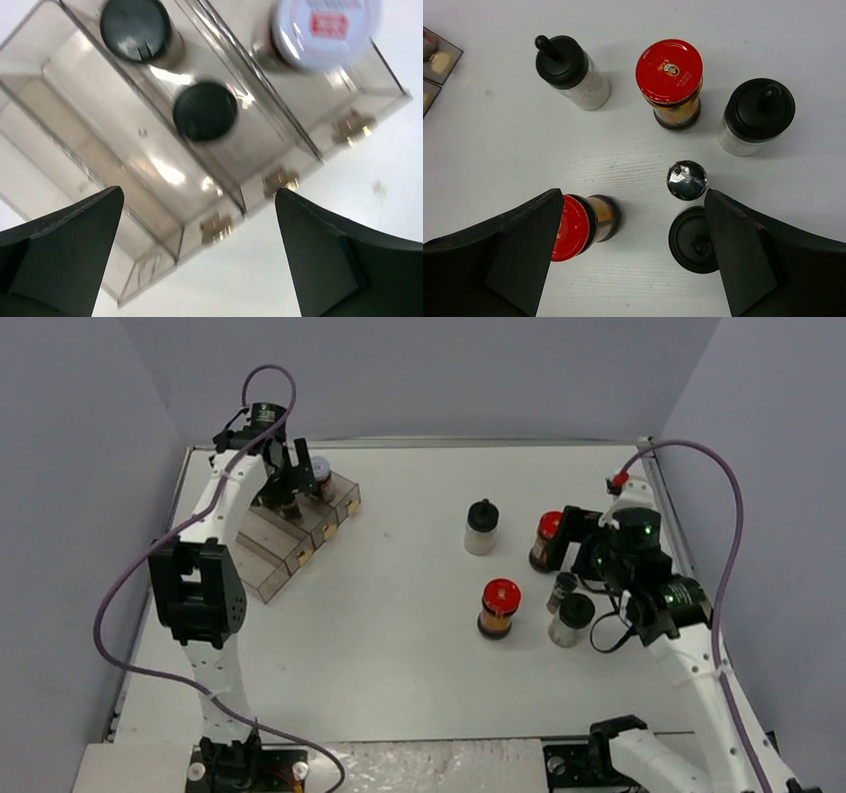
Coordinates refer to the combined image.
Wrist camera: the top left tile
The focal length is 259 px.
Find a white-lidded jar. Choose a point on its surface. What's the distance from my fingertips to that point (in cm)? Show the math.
Where the fingertips would meet: at (199, 192), depth ~ 14.9 cm
White-lidded jar: at (324, 27), depth ~ 14.9 cm
Ahead = object depth - fingertip depth = 14.9 - 14.9 = 0.0 cm
Right of the fingertips ~ 7.3 cm
Down from the fingertips ~ -9.6 cm
Distance = sqrt(ahead**2 + right**2 + down**2) = sqrt(0.0**2 + 7.3**2 + (-9.6)**2) = 12.1 cm
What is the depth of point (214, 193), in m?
0.285
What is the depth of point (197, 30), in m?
0.237
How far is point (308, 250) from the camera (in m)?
0.101
